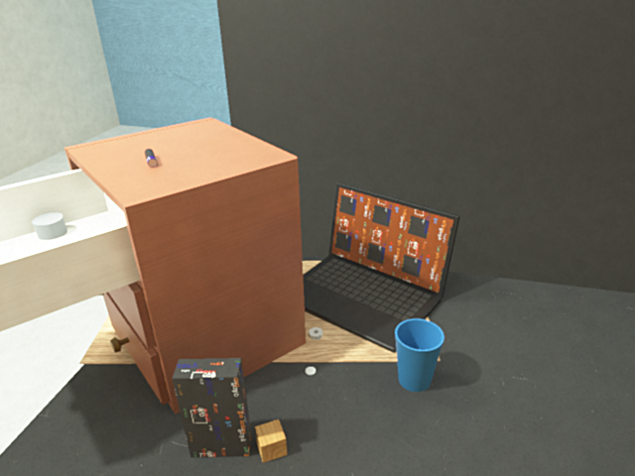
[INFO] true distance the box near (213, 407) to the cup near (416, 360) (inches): 12.9
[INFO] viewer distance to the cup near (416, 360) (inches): 31.3
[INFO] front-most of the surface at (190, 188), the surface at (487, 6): surface at (190, 188)
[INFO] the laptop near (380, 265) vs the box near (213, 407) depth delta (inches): 17.3
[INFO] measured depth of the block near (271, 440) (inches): 28.4
